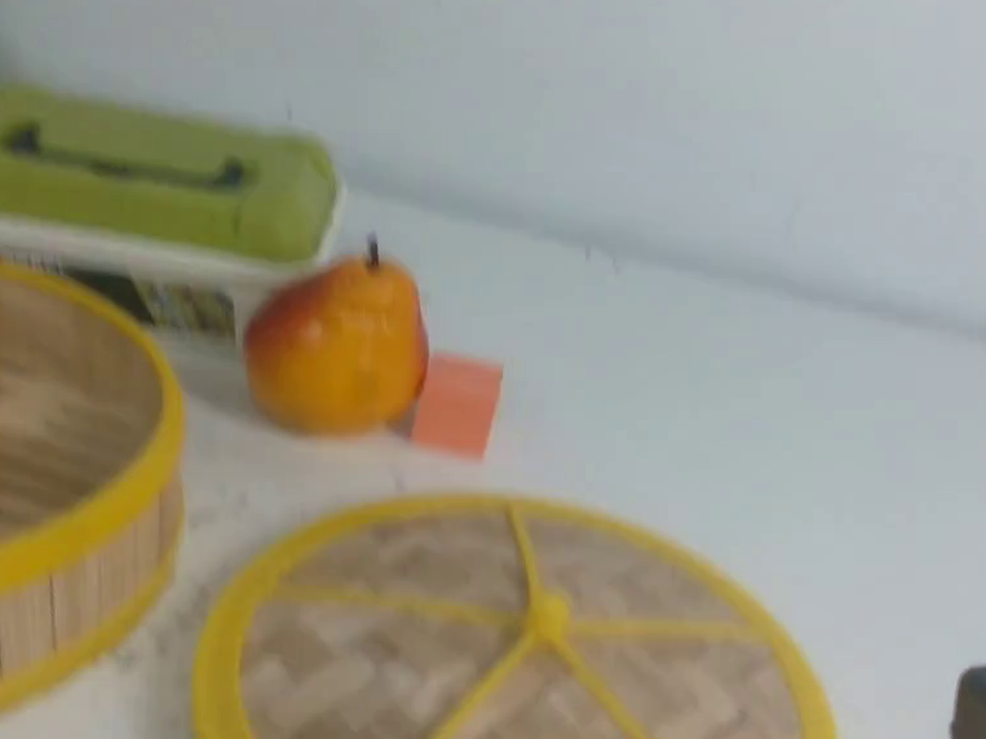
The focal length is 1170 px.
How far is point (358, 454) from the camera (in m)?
0.538
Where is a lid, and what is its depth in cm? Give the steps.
Position in the image: (512, 717)
Edge pixels: (195, 706), (826, 706)
Size in pixels = 826 - 195 = 631 px
Actual size ≈ 21.8 cm
Distance from the camera = focal length * actual size / size in pixels = 1170 * 21.8 / 631 = 40.4 cm
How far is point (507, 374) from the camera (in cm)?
62.7
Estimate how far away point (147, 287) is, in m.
0.558
